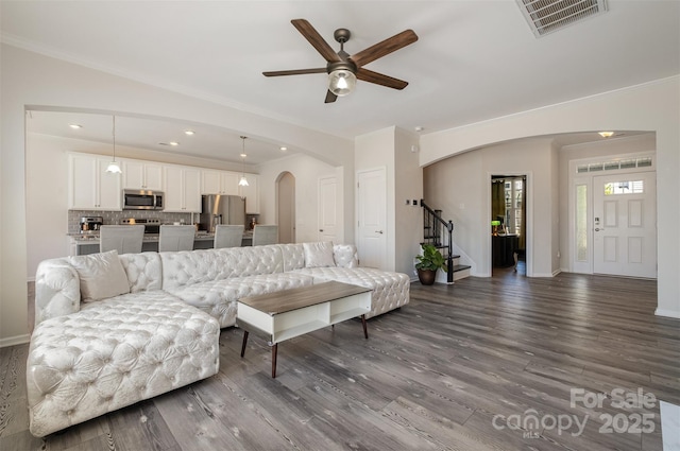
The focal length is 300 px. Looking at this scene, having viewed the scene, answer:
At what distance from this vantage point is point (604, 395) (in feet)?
6.61

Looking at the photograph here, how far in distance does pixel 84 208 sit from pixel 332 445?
21.4 feet

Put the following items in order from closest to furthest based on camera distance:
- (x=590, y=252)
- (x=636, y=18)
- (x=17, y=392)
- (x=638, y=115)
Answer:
(x=17, y=392), (x=636, y=18), (x=638, y=115), (x=590, y=252)

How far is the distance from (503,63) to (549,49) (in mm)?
402

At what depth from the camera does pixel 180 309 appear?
7.78 feet

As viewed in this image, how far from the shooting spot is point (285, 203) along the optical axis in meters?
8.53

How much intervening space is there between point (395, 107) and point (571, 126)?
2416 millimetres

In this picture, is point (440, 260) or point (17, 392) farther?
point (440, 260)

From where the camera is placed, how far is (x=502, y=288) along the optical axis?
5.23 m

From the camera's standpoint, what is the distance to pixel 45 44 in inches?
111

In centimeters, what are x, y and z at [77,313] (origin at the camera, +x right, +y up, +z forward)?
(-202, -68, 230)

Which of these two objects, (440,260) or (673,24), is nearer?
(673,24)

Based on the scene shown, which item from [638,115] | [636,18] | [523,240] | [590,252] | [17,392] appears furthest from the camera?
[523,240]

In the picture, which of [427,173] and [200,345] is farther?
[427,173]

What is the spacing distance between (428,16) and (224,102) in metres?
2.84

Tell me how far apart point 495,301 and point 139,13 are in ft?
16.9

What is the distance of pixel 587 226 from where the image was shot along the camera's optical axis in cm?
660

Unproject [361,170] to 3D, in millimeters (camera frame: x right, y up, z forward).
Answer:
(428, 1087, 5867)

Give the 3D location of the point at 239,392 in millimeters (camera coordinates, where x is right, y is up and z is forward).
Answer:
(-694, -1153, 2062)

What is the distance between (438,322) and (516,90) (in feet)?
10.0

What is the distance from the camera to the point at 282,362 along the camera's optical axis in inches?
98.3

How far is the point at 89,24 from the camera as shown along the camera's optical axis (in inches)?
101

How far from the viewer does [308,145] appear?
5219mm
